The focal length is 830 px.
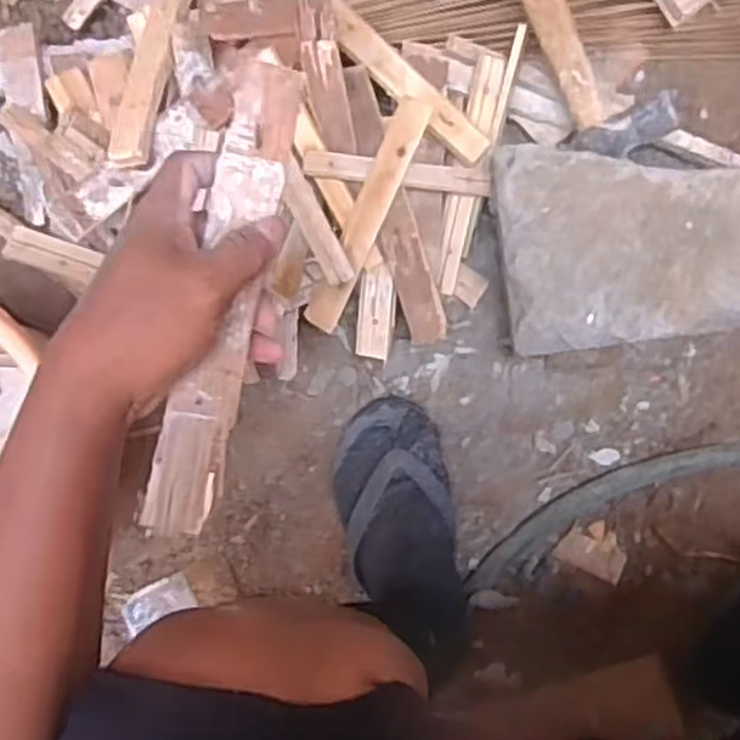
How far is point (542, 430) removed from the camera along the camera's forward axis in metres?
0.768

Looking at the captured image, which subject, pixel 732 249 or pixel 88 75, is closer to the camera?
pixel 732 249

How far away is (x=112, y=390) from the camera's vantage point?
0.356 m

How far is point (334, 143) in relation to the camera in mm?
667

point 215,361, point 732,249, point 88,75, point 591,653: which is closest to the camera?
point 215,361

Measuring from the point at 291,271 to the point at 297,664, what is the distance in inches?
14.48

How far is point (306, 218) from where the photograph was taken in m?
0.657

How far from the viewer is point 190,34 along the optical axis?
0.650 m

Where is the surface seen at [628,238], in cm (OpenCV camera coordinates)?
(20.0, -10.2, 64.0)

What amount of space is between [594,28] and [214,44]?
0.330 meters

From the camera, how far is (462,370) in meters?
0.763

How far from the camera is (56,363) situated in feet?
1.151

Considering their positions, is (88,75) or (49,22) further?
(49,22)

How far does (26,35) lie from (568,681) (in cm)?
76.0

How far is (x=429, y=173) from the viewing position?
68.7 centimetres

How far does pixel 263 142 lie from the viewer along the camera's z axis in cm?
40.3

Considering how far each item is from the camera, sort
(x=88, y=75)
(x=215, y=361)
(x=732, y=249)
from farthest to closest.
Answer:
(x=88, y=75) → (x=732, y=249) → (x=215, y=361)

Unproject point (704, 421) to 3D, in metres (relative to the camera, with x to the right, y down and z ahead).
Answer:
(0.313, 0.048, 0.772)

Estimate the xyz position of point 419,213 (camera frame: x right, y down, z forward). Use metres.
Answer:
(0.042, -0.132, 0.701)

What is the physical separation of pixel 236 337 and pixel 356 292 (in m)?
0.305

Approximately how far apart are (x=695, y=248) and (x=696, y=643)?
0.369 m

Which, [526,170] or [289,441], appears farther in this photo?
[289,441]

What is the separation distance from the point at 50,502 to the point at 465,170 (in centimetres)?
45.7
